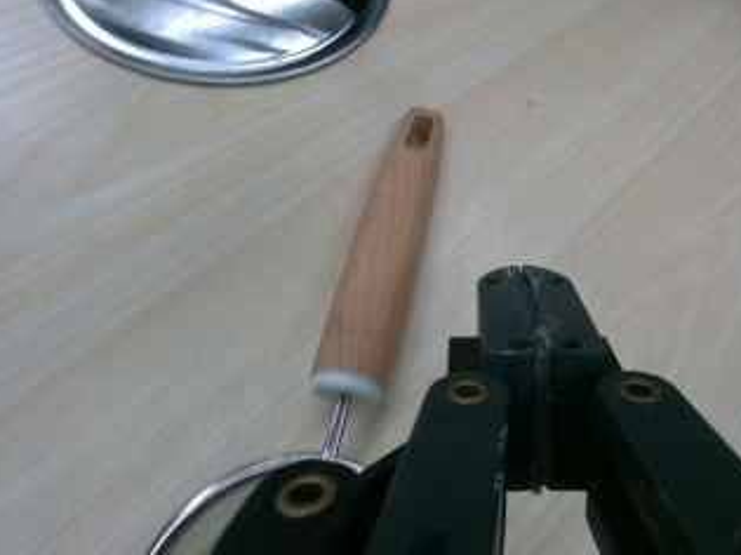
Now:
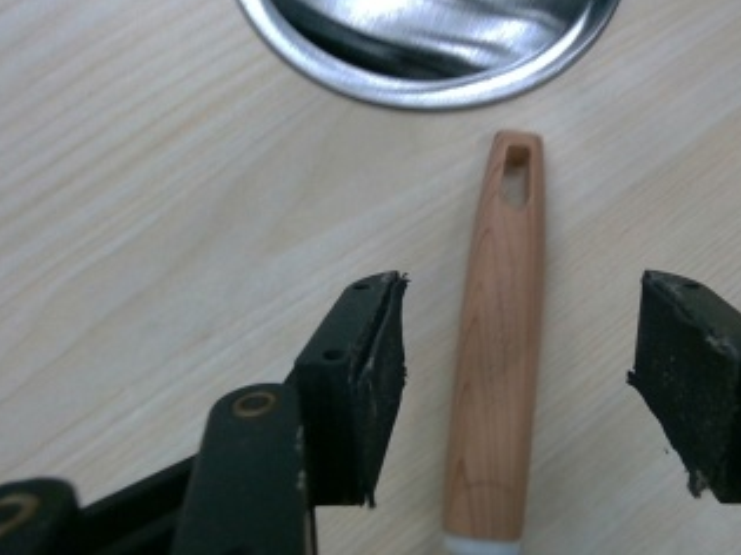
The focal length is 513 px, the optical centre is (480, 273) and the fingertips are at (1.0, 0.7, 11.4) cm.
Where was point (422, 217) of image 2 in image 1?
[226, 165]
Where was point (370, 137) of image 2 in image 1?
[177, 108]
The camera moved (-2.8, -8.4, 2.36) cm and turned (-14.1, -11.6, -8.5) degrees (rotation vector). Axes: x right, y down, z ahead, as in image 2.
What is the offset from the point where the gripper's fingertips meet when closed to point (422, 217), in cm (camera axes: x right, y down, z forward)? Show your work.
Match in image 1: (226, 165)
Lens distortion: small
With the camera's turn undone = (226, 165) rotated by (14.1, 11.6, 8.5) degrees = (356, 6)
Shift in y = 6 - 217 = -211 px
Pixels from centre = 6 - 273 = -267 px
Depth = (focal length × move down - pixels from centre × move ahead) / shift = (513 × (-8.4) - (-267) × 2.36) / (-211) = (-4309.2 - (-630.12)) / (-211) = -3679.08 / (-211) = 17.4 cm
Right of the camera = (x - centre x) × depth / focal length = (422 - 480) × 17.4 / 513 = -2.0 cm
Down from the camera = (y - centre y) × depth / focal length = (217 - 273) × 17.4 / 513 = -1.9 cm
From the fingertips = (right, down, depth) - fingertips = (-2.0, -1.9, 17.4) - (1.0, 0.7, 11.4) = (-3.0, -2.6, 6.0) cm
Would closing now pinch that exact spot? no
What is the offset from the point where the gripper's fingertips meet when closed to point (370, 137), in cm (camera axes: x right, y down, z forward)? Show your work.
Match in image 1: (177, 108)
Lens distortion: small
With the camera's turn undone = (177, 108) rotated by (14.1, 11.6, 8.5) degrees = (313, -62)
Shift in y = -62 - 137 = -199 px
Pixels from centre = -62 - 273 = -335 px
Depth = (focal length × move down - pixels from centre × move ahead) / shift = (513 × (-8.4) - (-335) × 2.36) / (-199) = (-4309.2 - (-790.6)) / (-199) = -3518.6 / (-199) = 17.7 cm
Right of the camera = (x - centre x) × depth / focal length = (370 - 480) × 17.7 / 513 = -3.8 cm
Down from the camera = (y - centre y) × depth / focal length = (137 - 273) × 17.7 / 513 = -4.7 cm
From the fingertips = (right, down, depth) - fingertips = (-3.8, -4.7, 17.7) - (1.0, 0.7, 11.4) = (-4.8, -5.4, 6.3) cm
Would closing now pinch that exact spot? no
